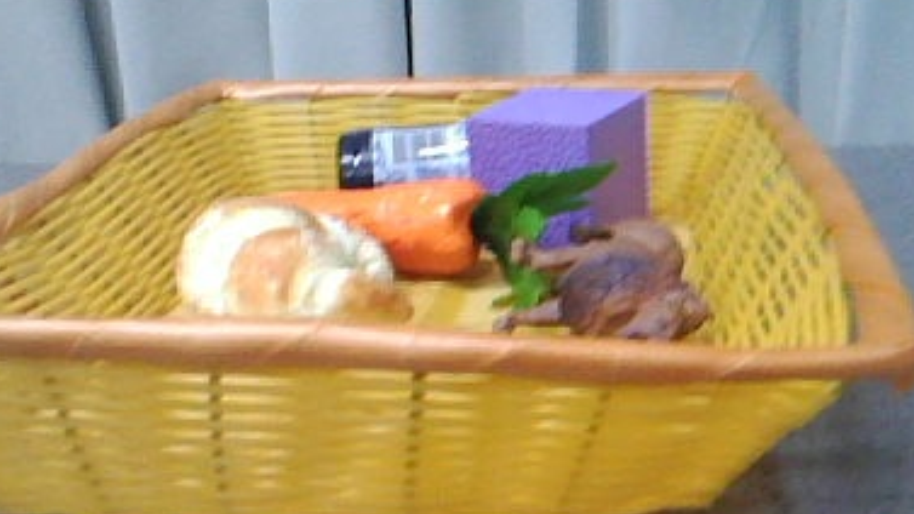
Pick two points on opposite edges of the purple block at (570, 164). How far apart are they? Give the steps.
Actual size ≈ 8.1 cm
Endpoints: (471, 167), (646, 163)
Apparent size = √((646 - 471)² + (167 - 163)²) = 175 px
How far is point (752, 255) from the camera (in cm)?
41.0
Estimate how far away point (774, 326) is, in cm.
33.9
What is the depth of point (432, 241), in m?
0.493
